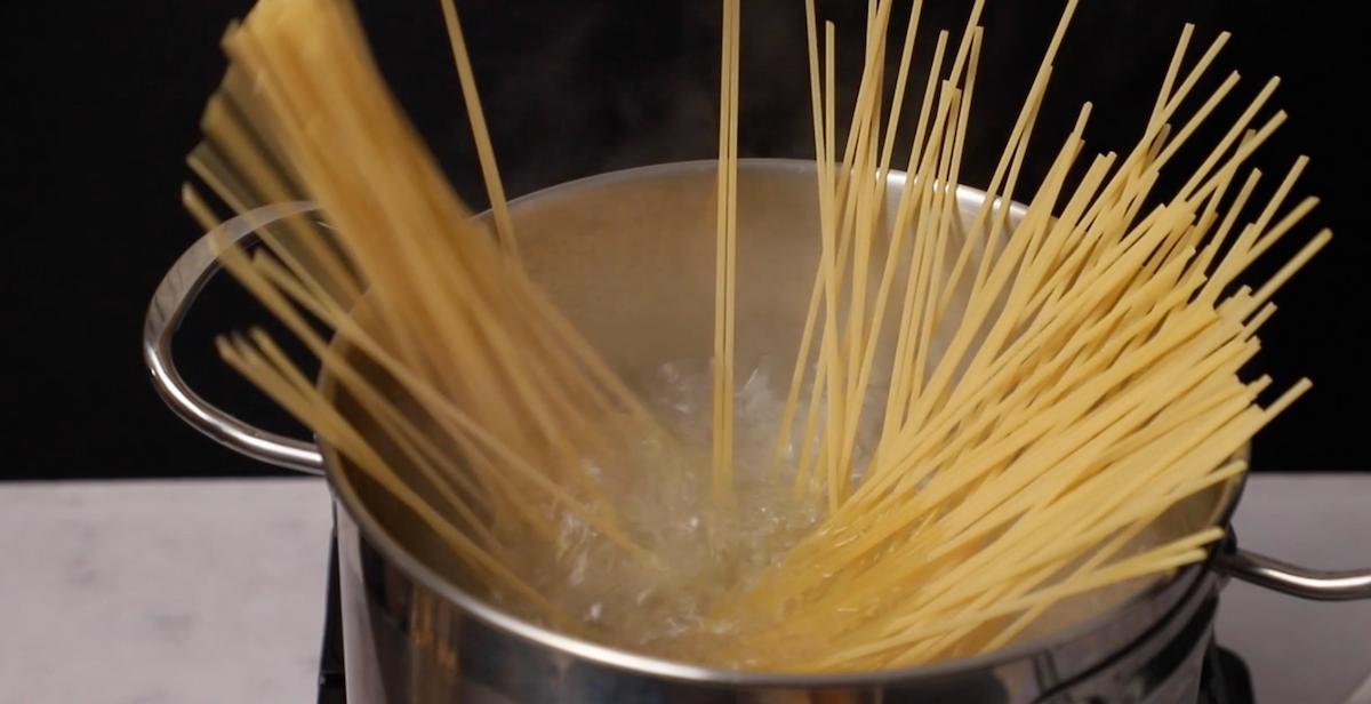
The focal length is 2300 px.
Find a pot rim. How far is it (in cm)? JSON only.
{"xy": [720, 674], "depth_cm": 49.0}
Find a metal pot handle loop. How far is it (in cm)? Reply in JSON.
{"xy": [170, 321], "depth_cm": 61.1}
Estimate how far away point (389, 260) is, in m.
0.56
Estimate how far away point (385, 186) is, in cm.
54.5
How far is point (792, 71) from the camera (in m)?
0.81
